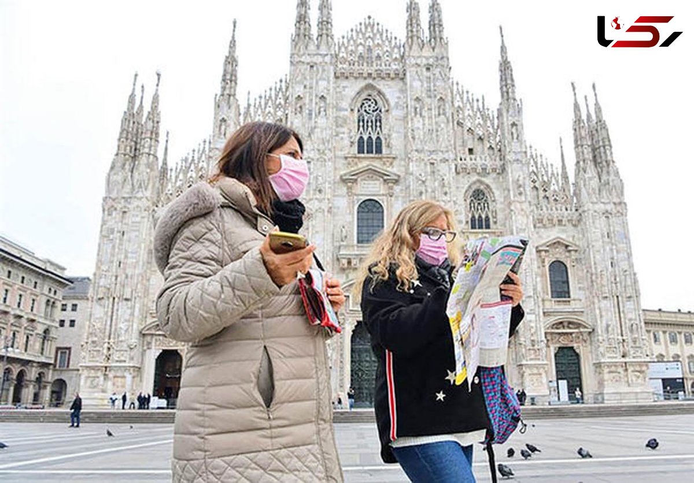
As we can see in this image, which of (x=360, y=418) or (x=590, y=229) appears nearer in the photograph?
(x=360, y=418)

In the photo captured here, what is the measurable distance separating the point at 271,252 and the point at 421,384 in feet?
4.00

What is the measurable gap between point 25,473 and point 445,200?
22588mm

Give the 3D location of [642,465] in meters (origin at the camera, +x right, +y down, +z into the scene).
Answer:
(3.82, 2.90, 7.03)

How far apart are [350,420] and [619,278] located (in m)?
15.6

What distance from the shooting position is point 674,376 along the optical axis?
31516mm

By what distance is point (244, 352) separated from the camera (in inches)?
75.3

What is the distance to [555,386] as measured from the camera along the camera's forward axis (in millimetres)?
25406

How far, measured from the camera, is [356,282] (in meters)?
3.03

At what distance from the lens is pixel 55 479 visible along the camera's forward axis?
6.52 meters

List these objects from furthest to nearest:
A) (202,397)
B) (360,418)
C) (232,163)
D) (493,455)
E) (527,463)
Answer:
(360,418) > (527,463) > (493,455) > (232,163) > (202,397)

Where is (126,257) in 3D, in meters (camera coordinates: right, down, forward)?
(-10.62, 0.77, 26.14)

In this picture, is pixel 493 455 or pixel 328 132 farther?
pixel 328 132

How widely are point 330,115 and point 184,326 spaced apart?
27286mm

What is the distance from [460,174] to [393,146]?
12.6ft

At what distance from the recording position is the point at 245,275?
70.7 inches

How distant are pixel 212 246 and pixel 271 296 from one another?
0.33m

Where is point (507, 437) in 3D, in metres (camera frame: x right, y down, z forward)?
(0.84, 1.03, 2.84)

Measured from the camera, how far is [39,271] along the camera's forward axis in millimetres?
46281

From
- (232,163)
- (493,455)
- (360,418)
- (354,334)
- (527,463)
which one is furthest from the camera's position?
(354,334)

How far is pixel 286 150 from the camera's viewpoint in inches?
94.0

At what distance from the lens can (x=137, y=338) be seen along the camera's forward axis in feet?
82.9

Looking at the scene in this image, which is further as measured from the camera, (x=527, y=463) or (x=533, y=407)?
(x=533, y=407)
